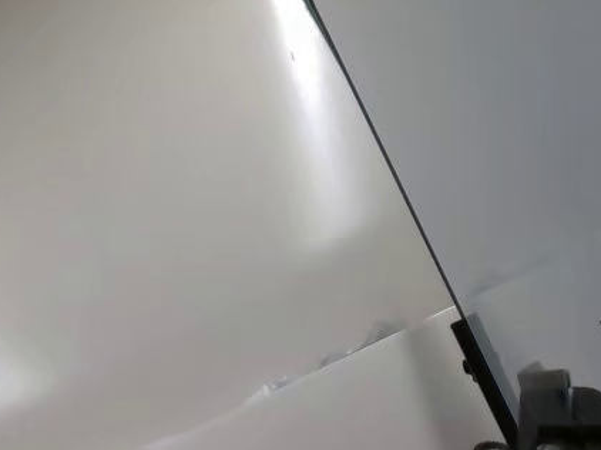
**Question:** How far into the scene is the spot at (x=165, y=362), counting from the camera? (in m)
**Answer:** 1.244

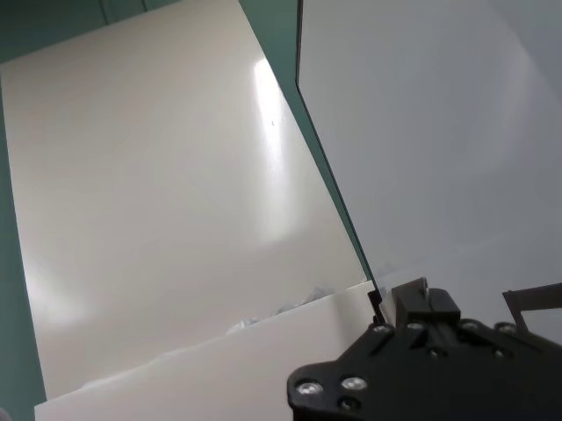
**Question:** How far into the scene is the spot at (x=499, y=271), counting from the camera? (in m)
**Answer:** 0.415

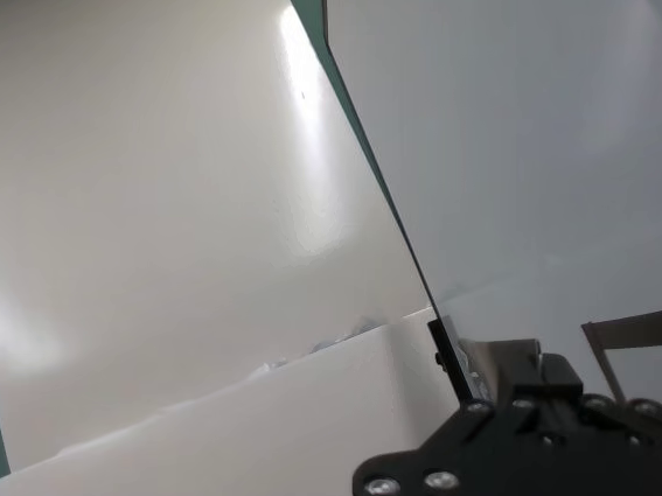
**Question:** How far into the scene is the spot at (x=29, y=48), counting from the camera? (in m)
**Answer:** 1.551

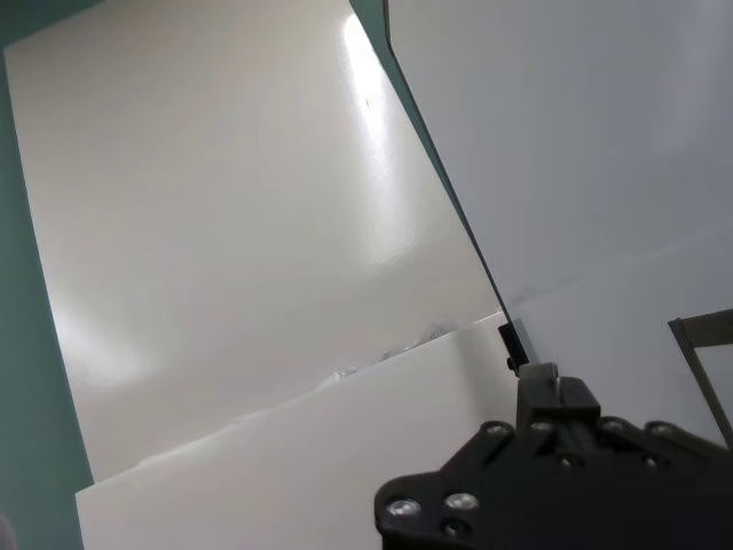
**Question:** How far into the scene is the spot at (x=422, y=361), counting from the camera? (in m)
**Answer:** 1.022

